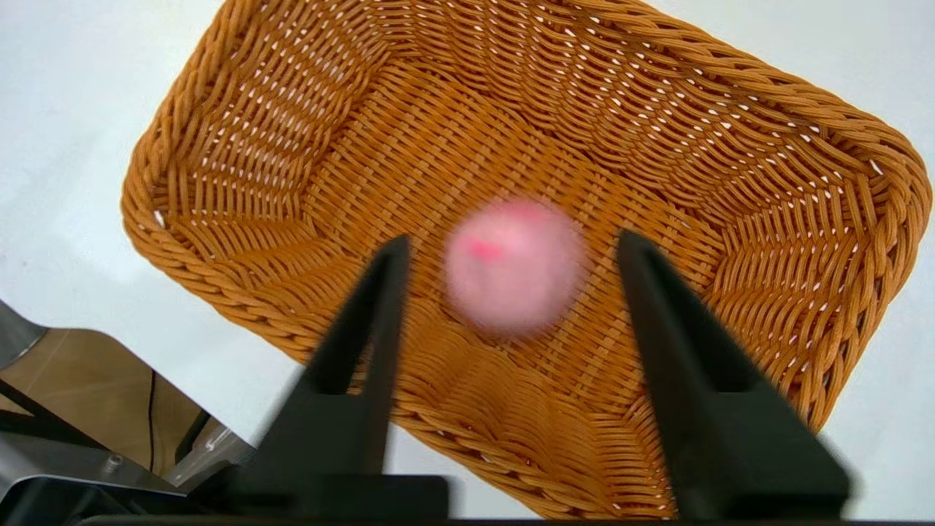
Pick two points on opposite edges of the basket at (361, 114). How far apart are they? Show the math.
Real span ≈ 28.2 cm
Opposite edges: (206, 31), (839, 390)
Span in the image = √((839 − 206)² + (390 − 31)²) = 728 px
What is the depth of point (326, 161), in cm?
27.9
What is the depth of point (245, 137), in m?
0.229
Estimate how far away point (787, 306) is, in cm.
19.1
